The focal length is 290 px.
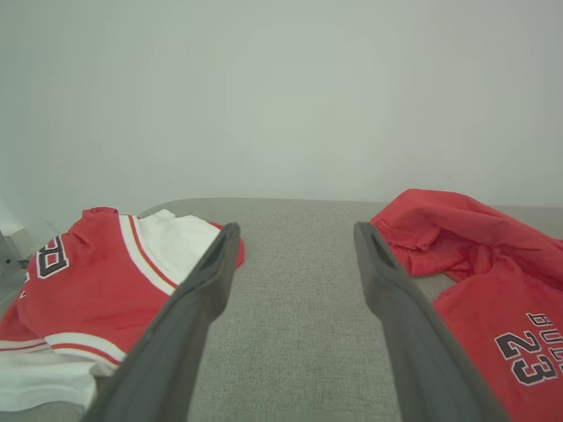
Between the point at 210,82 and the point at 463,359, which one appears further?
the point at 210,82

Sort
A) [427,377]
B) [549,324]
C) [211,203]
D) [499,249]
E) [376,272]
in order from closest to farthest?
[427,377]
[376,272]
[549,324]
[499,249]
[211,203]

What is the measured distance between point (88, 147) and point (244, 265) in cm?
62.3

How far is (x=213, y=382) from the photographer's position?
0.209 metres

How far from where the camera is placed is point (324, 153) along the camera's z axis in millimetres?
629

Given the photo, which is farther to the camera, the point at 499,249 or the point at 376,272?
the point at 499,249

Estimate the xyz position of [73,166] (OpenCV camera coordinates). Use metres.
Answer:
(-0.540, -0.116, 0.739)

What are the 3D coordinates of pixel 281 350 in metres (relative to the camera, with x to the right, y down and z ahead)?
(0.000, 0.117, 0.227)

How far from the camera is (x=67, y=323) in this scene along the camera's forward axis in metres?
0.229

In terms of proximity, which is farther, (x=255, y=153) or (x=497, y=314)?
(x=255, y=153)

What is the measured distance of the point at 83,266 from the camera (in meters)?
0.294

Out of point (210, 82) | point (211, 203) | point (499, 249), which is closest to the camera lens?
point (499, 249)

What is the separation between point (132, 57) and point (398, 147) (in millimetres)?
603

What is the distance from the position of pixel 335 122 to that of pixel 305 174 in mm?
131

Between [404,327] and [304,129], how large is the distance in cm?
58.5

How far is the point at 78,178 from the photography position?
2.462 feet

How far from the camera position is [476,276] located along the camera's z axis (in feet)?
0.816

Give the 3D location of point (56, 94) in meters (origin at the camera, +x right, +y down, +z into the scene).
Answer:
(-0.531, -0.275, 0.669)

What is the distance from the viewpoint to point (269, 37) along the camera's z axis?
55.9 centimetres

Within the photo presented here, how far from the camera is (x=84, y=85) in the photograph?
65.1 centimetres

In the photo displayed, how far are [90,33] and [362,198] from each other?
694 mm

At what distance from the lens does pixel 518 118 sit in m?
0.541

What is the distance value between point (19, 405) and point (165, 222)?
207 mm
